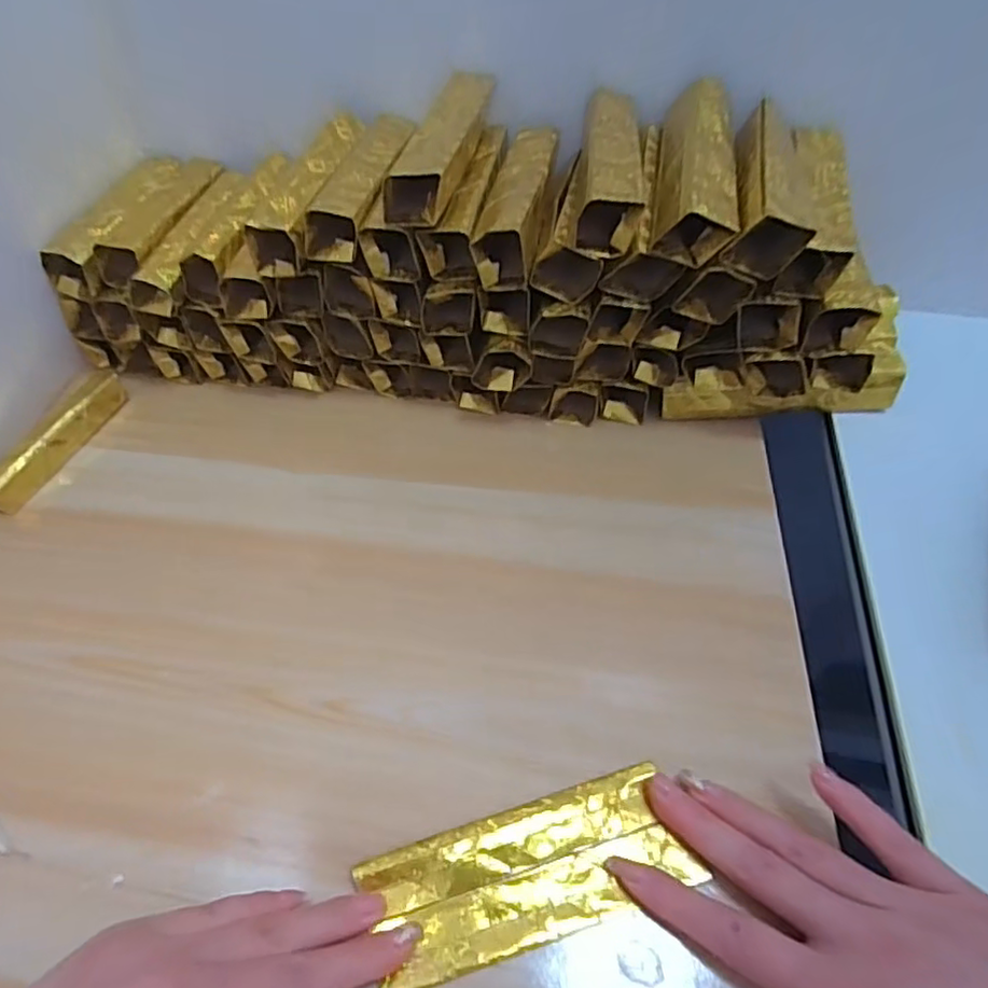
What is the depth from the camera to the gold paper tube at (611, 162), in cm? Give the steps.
Edge pixels: (622, 95), (608, 255)
Actual size parallel to the image plane ~ 8.6 cm
Size in the image = sqrt((622 - 608)**2 + (255 - 95)**2) = 161 px
Focal length ~ 650 px
Distance = focal length * actual size / size in the image = 650 * 8.6 / 161 = 34.7 cm
